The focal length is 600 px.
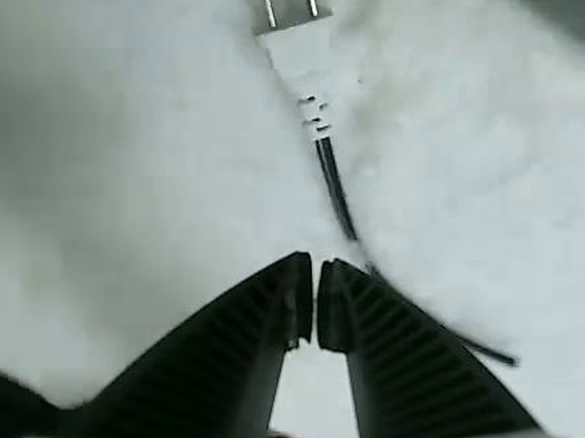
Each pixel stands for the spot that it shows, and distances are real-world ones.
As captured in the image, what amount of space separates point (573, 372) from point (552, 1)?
14.5 centimetres

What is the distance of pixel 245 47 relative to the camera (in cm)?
18.5

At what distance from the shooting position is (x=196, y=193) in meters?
0.212

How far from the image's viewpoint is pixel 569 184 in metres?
0.194

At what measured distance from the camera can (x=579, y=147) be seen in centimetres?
18.7

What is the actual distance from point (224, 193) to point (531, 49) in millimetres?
110

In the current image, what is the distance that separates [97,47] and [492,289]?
0.517 ft

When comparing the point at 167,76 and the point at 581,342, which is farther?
the point at 581,342

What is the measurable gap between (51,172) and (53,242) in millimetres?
29

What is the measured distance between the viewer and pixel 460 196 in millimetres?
201

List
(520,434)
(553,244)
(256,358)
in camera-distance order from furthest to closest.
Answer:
(553,244)
(256,358)
(520,434)

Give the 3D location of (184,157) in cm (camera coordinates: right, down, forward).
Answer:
(-3.6, -2.1, 20.6)

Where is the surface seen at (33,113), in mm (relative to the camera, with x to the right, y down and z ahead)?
(-84, -34, 205)

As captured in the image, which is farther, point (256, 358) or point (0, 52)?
point (0, 52)

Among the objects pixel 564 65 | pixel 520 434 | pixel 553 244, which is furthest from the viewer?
pixel 553 244

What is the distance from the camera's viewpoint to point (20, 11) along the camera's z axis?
0.619 feet

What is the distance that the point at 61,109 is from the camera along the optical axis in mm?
203

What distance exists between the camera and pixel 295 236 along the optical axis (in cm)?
21.6

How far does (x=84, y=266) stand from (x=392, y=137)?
12.4cm

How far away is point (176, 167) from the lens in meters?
0.208

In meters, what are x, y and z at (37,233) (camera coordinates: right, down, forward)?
(-0.091, 0.005, 0.227)

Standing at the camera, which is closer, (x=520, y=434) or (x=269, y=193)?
(x=520, y=434)

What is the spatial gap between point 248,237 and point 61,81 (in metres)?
0.079
